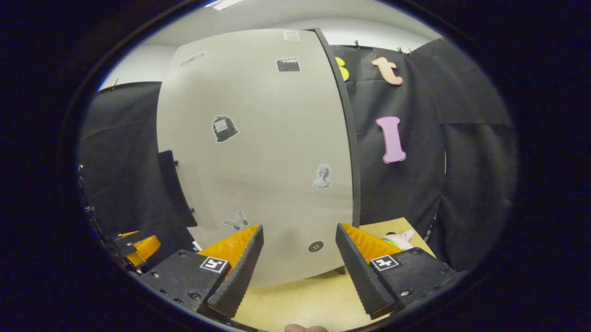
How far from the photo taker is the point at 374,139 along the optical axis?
75.9 cm

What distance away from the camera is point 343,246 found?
0.377 ft

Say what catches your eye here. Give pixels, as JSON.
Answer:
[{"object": "cabinet door", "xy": [258, 152]}]

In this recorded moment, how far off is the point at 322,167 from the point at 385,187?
70.7 cm

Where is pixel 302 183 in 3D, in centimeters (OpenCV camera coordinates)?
(1.1, 3.0, 27.5)

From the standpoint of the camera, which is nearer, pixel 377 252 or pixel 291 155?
pixel 377 252

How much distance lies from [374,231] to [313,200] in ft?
2.036

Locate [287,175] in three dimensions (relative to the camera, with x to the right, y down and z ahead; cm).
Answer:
(-1.6, 1.3, 26.4)

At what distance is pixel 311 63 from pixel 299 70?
0.039 metres

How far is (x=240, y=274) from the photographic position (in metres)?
0.067

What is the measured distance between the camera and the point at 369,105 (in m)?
0.732

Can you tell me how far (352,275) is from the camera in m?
0.079

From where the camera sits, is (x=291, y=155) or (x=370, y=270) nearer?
(x=370, y=270)

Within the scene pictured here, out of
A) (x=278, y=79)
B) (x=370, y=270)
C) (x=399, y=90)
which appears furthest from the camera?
(x=399, y=90)

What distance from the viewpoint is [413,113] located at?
25.77 inches

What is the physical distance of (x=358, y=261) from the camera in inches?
3.06

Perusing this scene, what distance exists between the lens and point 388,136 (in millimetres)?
733

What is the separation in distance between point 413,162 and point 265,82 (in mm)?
923
